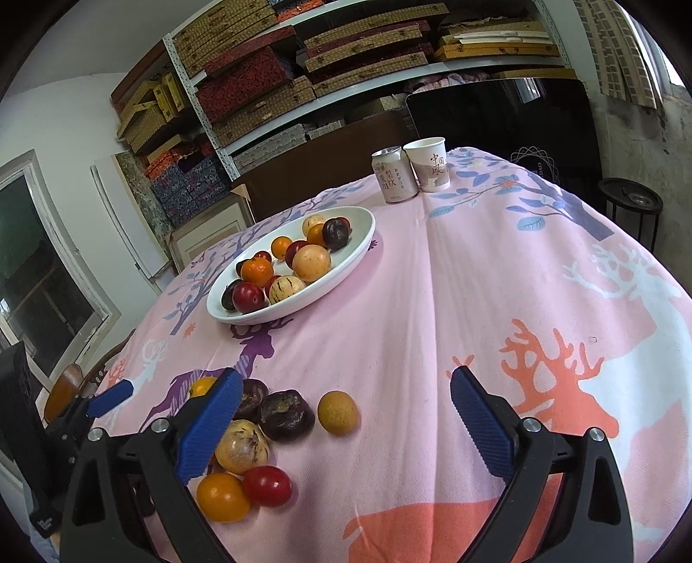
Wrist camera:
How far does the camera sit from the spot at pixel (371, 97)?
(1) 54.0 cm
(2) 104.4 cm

(2)

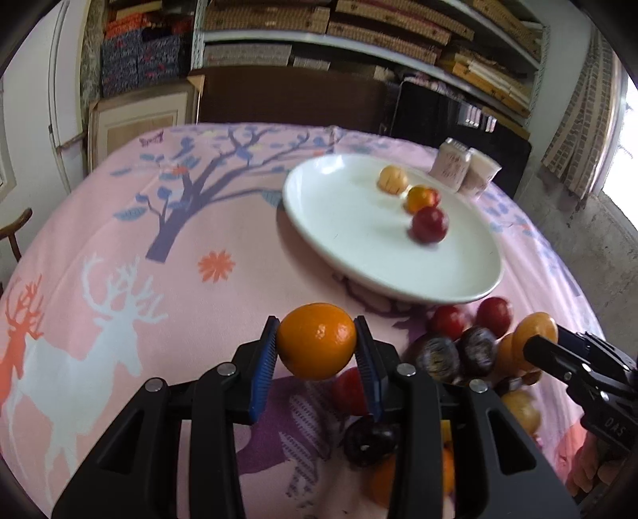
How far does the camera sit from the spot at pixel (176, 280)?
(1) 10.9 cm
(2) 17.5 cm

(2)

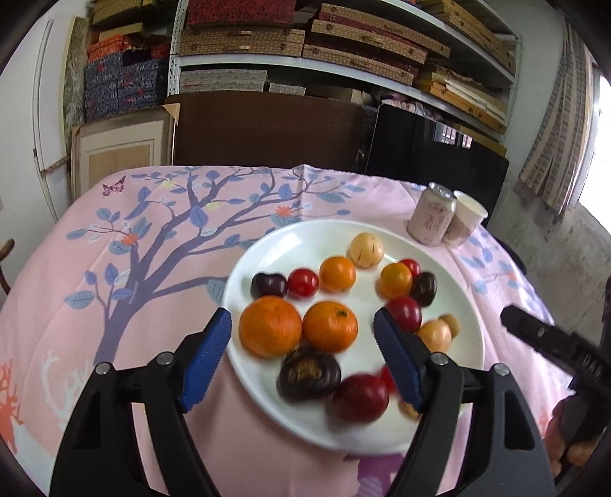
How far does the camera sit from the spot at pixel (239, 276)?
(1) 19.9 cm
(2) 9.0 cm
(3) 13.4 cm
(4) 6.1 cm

(1)

